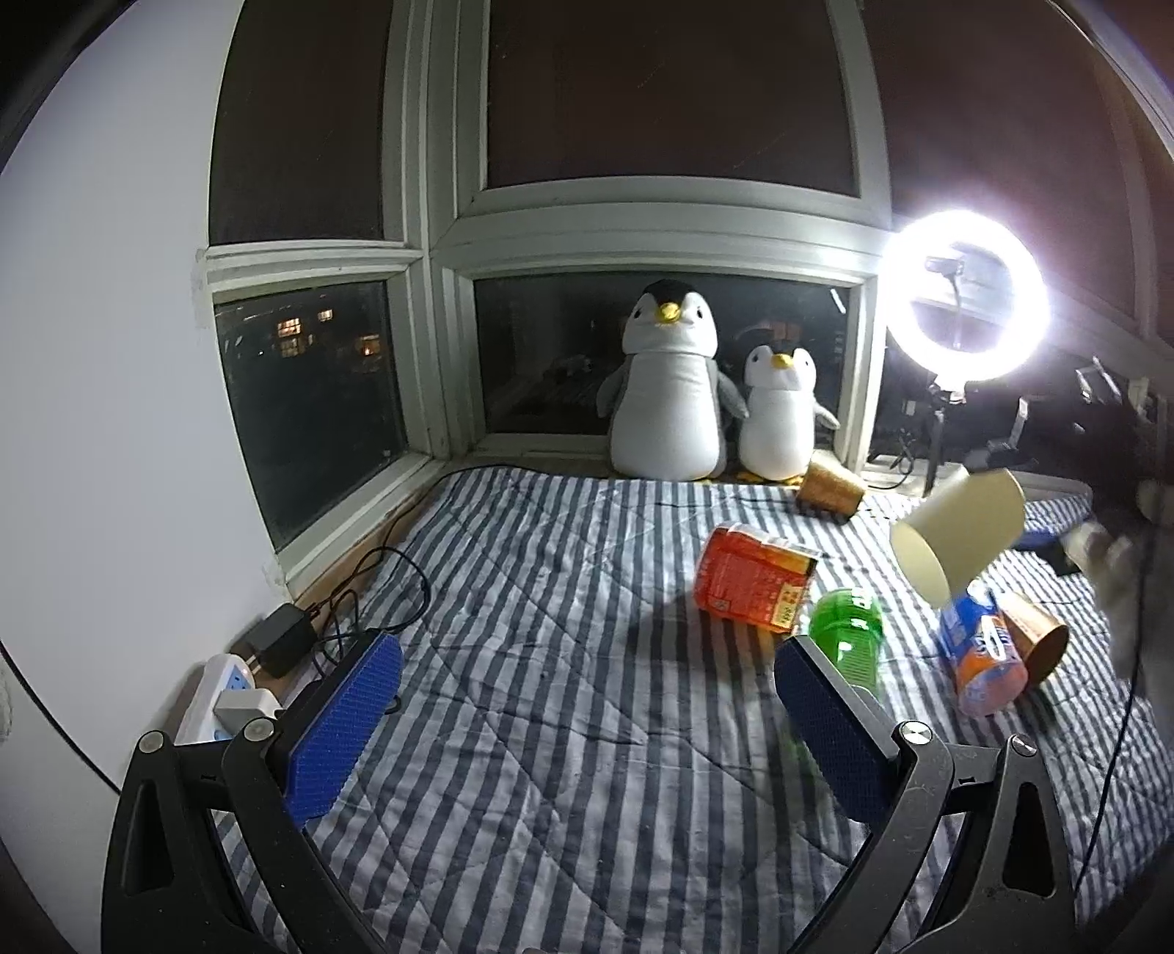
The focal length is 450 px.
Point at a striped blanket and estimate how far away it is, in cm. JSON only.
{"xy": [551, 698], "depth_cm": 32.3}
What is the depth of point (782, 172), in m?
0.510
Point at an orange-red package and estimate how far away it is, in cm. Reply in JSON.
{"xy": [756, 577], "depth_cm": 35.0}
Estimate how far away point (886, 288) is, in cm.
48.2
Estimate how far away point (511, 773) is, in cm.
26.4
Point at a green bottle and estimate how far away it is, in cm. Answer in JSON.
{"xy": [848, 639], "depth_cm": 28.3}
